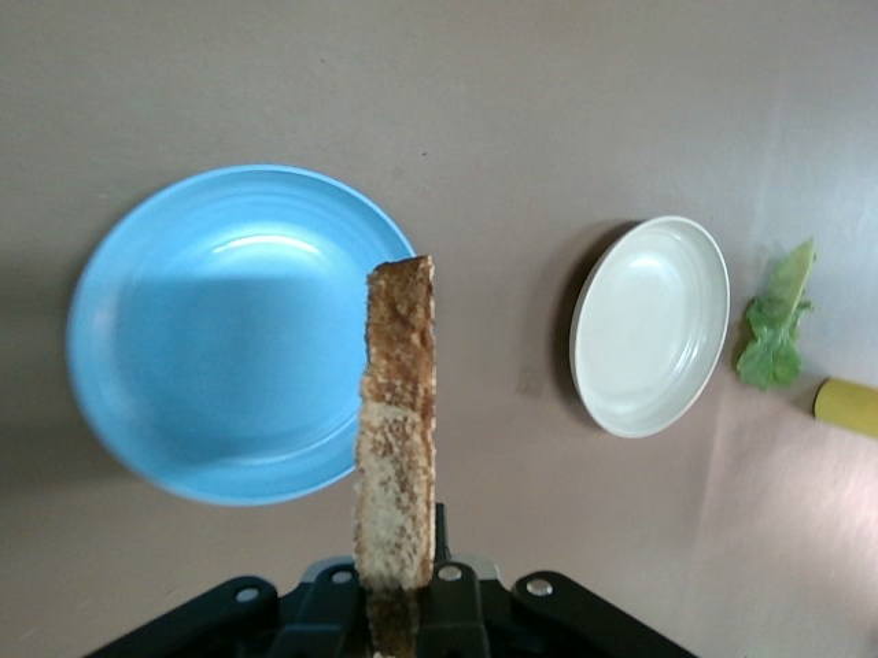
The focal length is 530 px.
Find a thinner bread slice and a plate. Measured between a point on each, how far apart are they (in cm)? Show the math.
Thinner bread slice: at (394, 528), depth ≈ 10.7 cm
Plate: at (217, 318), depth ≈ 29.9 cm
Difference across the image ≈ 12.7 cm
Depth difference = 29.9 − 10.7 = 19.2 cm
Total distance = √(difference across the image² + depth difference²) = √(12.7² + 19.2²) = 23.0 cm
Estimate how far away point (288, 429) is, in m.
0.333
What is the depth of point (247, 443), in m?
0.320
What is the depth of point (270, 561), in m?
0.355
